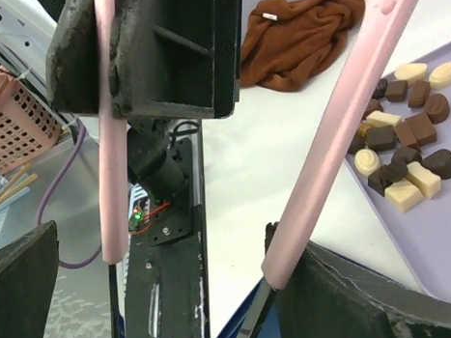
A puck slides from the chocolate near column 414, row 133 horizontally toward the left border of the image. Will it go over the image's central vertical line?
yes

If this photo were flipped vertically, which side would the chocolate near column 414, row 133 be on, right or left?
right

